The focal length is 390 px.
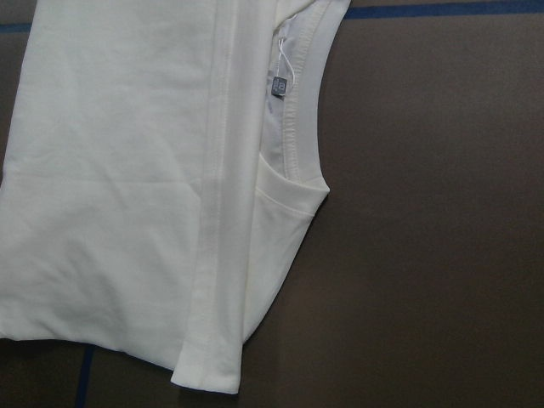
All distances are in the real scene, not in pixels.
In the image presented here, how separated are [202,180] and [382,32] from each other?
7.29 inches

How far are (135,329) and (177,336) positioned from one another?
38 millimetres

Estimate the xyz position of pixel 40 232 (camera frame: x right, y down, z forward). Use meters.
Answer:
(-0.217, 0.028, 0.367)

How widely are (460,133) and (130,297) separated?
0.943 feet

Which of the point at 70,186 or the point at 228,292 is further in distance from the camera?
the point at 70,186

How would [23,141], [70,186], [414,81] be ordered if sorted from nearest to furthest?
[414,81], [70,186], [23,141]

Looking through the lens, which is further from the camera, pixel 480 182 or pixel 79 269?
pixel 79 269

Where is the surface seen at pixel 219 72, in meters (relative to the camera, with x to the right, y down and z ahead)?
(-0.046, -0.112, 0.337)

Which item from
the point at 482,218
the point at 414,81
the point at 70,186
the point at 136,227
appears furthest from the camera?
the point at 70,186

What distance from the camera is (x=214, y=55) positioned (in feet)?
1.120

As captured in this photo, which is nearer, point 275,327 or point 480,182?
point 480,182

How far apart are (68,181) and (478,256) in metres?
0.351

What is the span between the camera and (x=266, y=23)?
325 millimetres

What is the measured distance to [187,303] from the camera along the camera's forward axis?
1.035 feet

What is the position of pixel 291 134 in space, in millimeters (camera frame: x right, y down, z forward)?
(14, -55, 315)

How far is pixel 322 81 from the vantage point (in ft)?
1.031

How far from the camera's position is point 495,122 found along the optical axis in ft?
0.893

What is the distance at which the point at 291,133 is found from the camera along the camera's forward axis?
0.315 meters

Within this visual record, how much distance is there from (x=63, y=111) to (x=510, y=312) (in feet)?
1.367

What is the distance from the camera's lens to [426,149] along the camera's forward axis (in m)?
0.283

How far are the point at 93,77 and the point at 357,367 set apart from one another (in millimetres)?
348

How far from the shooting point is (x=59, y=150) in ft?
1.249

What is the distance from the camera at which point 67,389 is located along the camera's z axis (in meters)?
0.333
